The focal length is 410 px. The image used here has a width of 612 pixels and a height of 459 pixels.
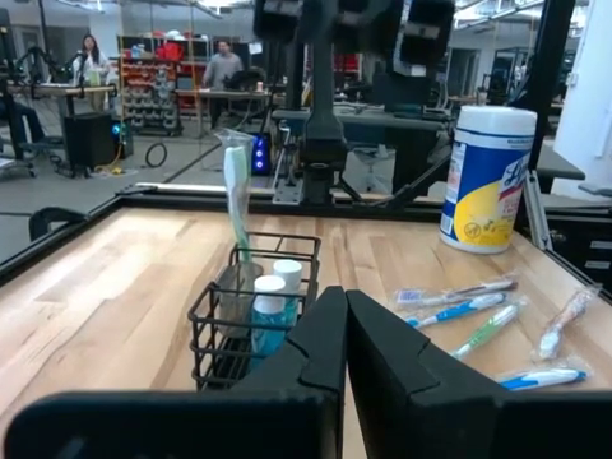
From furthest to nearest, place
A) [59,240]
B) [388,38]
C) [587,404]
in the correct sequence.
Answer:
1. [59,240]
2. [388,38]
3. [587,404]

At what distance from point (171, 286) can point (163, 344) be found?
11.5 cm

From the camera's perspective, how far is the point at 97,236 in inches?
25.35

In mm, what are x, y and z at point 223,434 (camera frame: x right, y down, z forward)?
(-7, 18, 35)

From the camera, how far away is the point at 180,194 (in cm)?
81.8

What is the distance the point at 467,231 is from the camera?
63.2 cm

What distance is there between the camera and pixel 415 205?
2.676 ft

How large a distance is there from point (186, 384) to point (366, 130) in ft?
2.95

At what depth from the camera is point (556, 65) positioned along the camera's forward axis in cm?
65.6

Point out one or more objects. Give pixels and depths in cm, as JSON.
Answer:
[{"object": "toothbrush", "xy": [236, 191], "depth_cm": 32.4}]

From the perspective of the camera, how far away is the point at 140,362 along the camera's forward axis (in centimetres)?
38.5

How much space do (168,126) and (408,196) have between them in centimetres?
442.4

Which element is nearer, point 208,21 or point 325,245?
point 325,245

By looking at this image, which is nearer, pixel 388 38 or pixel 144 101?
pixel 388 38

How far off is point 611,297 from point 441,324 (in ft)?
0.82

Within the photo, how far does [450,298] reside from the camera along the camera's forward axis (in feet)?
1.66

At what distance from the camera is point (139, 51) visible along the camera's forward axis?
446.9 centimetres

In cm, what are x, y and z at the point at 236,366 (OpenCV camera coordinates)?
(-6.0, 11.8, 35.5)
